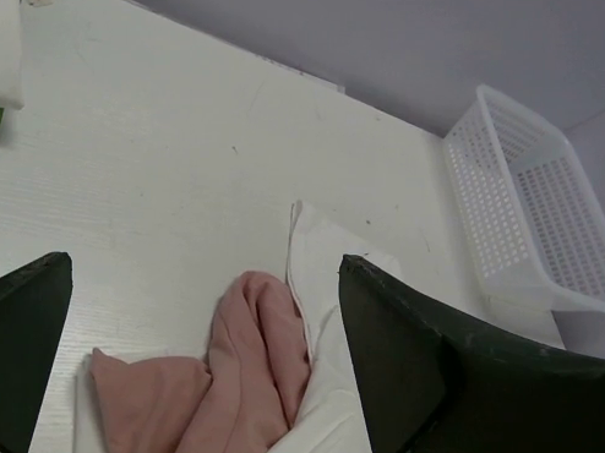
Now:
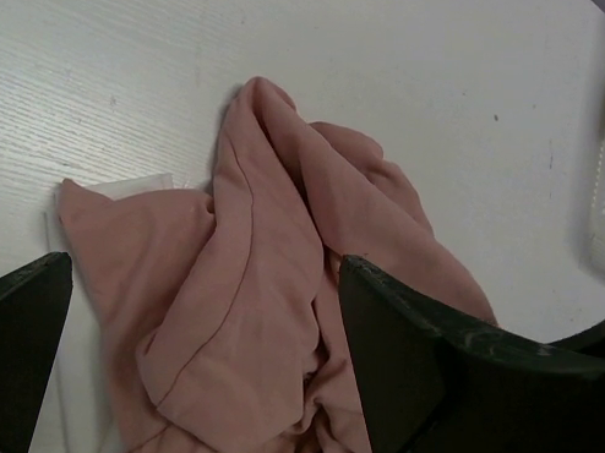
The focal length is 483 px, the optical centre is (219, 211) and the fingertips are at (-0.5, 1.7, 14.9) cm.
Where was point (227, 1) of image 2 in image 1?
[125, 183]
